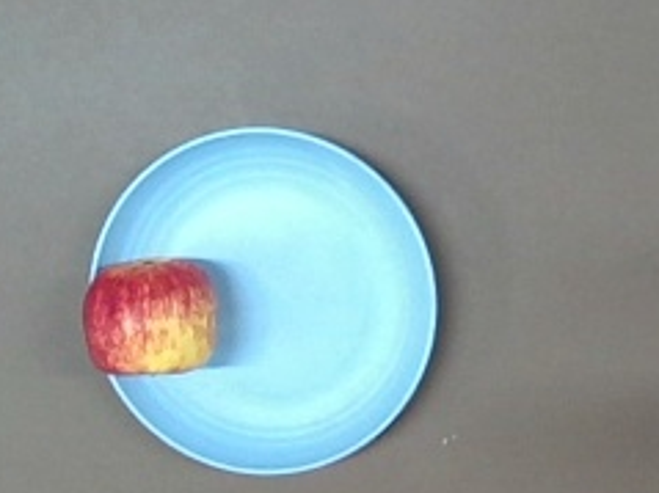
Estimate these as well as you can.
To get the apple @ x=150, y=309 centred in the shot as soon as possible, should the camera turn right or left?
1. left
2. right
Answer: 1
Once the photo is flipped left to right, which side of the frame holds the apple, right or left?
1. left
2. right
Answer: 2
